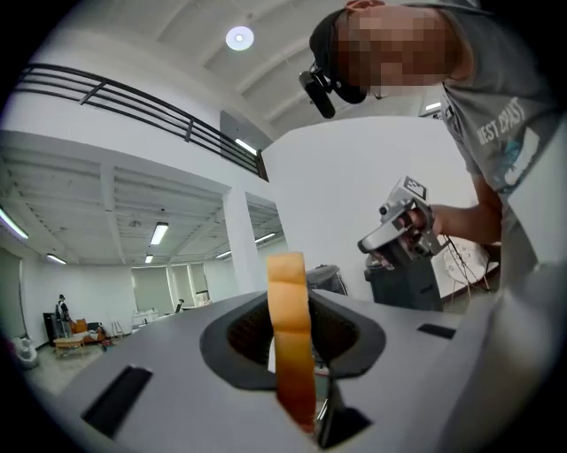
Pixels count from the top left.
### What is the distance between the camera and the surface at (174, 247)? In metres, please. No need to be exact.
3.7 m.

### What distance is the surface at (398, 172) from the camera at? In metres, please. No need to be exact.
1.5 m.

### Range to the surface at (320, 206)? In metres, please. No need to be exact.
2.0 m.

